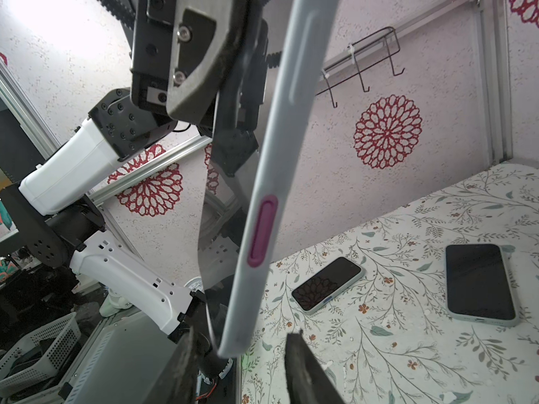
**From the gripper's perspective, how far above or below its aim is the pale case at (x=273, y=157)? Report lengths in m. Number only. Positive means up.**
+0.069

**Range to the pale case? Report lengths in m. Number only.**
0.072

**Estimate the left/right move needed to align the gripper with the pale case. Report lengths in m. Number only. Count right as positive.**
+0.008

